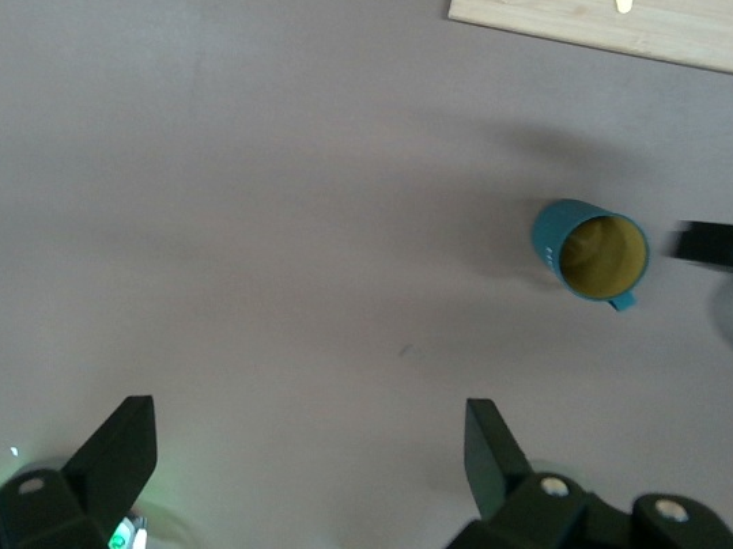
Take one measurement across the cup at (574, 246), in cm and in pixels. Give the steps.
True size ~ 10.9 cm
Opposite edges: (532, 232), (644, 271)
Apparent size = sqrt((644 - 532)**2 + (271 - 232)**2) = 119 px
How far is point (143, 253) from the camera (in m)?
0.61
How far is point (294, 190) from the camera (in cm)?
57.9
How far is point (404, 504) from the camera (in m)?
0.65
